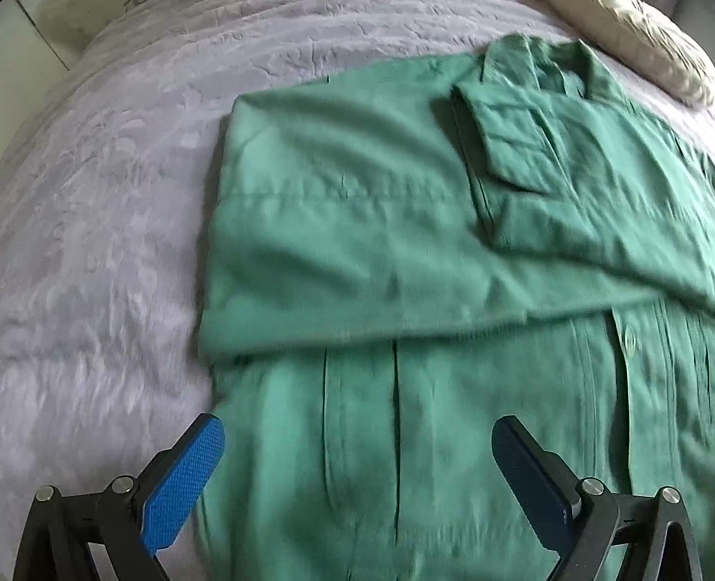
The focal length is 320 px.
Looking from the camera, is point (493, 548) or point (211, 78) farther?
point (211, 78)

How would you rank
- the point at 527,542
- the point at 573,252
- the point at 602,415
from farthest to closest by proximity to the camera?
the point at 573,252
the point at 602,415
the point at 527,542

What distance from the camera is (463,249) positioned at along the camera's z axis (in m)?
0.153

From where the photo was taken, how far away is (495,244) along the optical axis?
15.3 centimetres

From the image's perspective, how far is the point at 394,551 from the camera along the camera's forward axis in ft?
0.329

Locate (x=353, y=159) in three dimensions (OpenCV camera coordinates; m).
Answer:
(-0.002, -0.076, 0.175)

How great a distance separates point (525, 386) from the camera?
12.9cm

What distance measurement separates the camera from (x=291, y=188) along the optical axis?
0.555 feet

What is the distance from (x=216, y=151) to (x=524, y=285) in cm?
21.8

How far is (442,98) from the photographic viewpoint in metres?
0.187

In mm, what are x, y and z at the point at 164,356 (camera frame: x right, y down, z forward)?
(-108, 35, 153)

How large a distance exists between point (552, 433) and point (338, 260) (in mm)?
132

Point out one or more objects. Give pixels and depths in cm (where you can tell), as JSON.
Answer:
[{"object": "cuffed sleeve", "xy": [504, 140], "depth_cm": 16.5}, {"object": "purple bedspread", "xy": [82, 239]}, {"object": "cream pillow", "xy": [640, 36]}, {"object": "large green garment", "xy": [405, 260], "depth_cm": 15.1}]

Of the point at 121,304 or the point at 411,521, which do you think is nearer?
the point at 411,521

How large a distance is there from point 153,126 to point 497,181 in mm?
274

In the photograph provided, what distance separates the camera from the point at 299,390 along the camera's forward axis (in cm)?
13.8

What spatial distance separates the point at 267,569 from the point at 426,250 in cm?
17.1

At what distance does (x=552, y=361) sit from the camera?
13.1 cm
